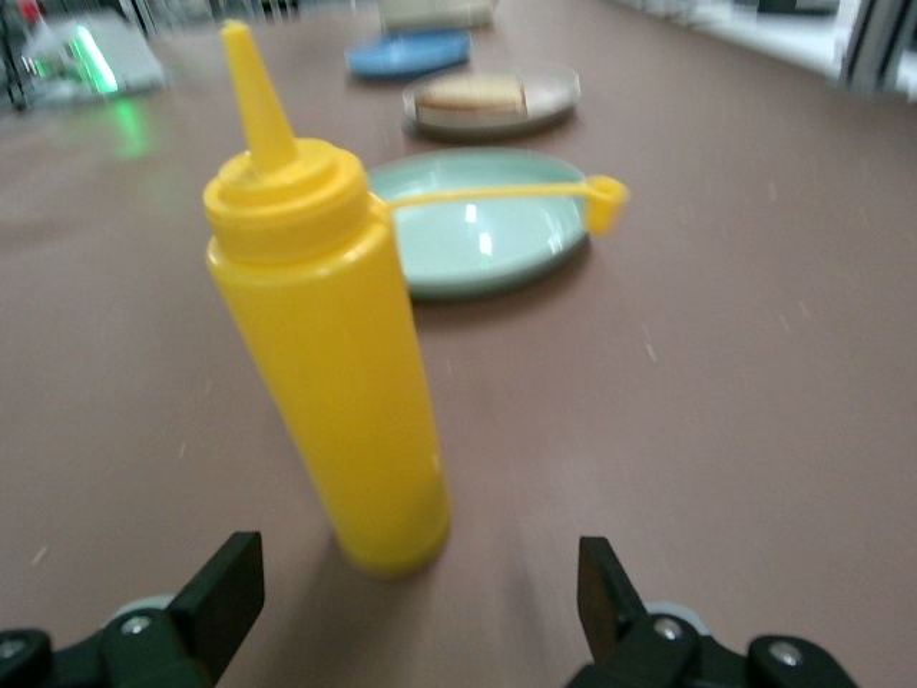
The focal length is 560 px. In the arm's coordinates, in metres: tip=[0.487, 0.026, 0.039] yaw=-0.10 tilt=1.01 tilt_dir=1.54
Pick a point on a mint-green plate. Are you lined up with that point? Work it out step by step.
Mint-green plate: at (463, 250)
Where the gripper would land if lowered vertically: (446, 621)
Error right in the picture: about 0.010 m
Error up in the picture: about 0.249 m
Picture right, in the arm's axes = (cos(yaw), sin(yaw)) = (cos(-0.10), sin(-0.10)) = (0.995, -0.100)
Picture up, in the arm's axes = (-sin(yaw), cos(yaw)) = (0.100, 0.995)
Move = error right * picture right + error up * picture up = 0.010 * (0.995, -0.100) + 0.249 * (0.100, 0.995) = (0.035, 0.247) m
New position = tip + move = (0.487, 0.026) + (0.035, 0.247) = (0.522, 0.273) m
Length of the move = sqrt(0.035^2 + 0.247^2) = 0.249 m
Lined up (within 0.02 m)? 0.249 >= 0.02, so no
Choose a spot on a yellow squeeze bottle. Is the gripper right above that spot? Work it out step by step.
Yellow squeeze bottle: at (304, 265)
Where the gripper would land if lowered vertically: (446, 621)
Error right in the picture: about -0.014 m
Error up in the picture: about 0.016 m
Picture right, in the arm's axes = (cos(yaw), sin(yaw)) = (cos(-0.10), sin(-0.10)) = (0.995, -0.100)
Picture up, in the arm's axes = (-sin(yaw), cos(yaw)) = (0.100, 0.995)
Move = error right * picture right + error up * picture up = -0.014 * (0.995, -0.100) + 0.016 * (0.100, 0.995) = (-0.012, 0.017) m
New position = tip + move = (0.487, 0.026) + (-0.012, 0.017) = (0.475, 0.043) m
Length of the move = sqrt((-0.012)^2 + 0.017^2) = 0.021 m
Lined up (within 0.02 m)? 0.021 >= 0.02, so no
